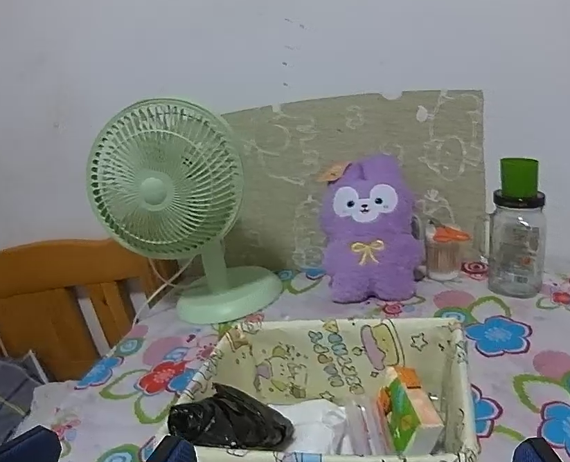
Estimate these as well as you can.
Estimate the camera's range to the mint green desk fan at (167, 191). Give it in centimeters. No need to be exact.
51
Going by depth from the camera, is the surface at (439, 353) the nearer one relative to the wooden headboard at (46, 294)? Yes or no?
Yes.
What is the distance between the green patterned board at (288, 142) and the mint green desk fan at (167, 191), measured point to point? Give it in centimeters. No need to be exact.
25
